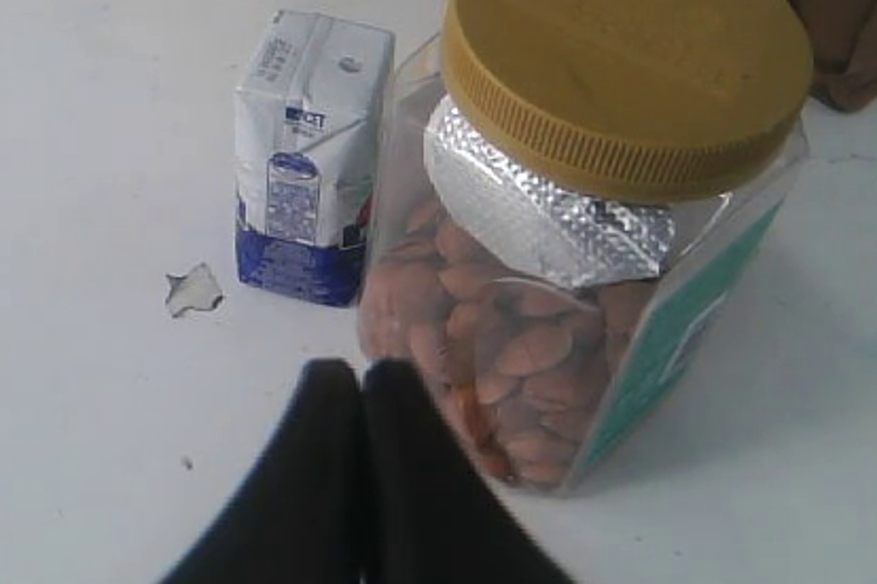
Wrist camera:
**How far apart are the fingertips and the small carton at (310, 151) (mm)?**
210

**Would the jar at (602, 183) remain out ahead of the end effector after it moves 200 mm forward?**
No.

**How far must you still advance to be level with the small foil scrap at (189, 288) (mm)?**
242

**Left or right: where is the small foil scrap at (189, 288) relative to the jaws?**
left

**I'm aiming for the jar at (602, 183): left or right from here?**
right

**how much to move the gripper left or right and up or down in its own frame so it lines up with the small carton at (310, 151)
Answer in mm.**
left 13, down 41

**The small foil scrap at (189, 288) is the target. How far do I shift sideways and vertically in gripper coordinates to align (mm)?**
left 60, down 108

